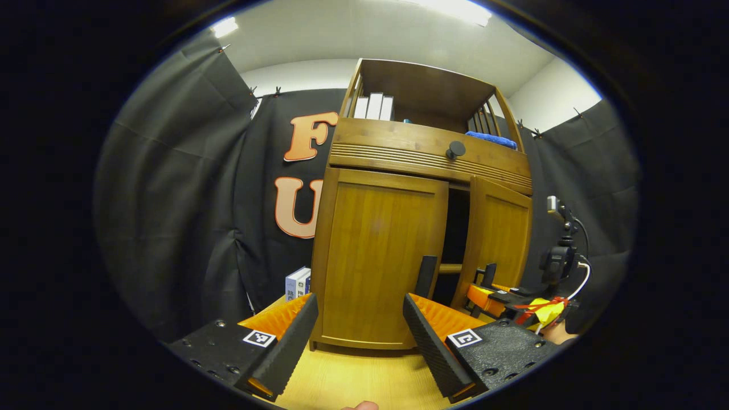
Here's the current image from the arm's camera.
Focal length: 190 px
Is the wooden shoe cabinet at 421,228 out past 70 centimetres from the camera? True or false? false
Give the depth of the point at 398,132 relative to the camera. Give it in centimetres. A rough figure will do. 39 centimetres
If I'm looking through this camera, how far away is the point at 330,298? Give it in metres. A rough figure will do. 0.35 metres
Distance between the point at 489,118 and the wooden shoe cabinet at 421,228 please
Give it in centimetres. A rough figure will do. 69 centimetres
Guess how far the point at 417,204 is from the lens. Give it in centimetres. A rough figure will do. 36 centimetres
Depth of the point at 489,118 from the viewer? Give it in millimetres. 559 millimetres
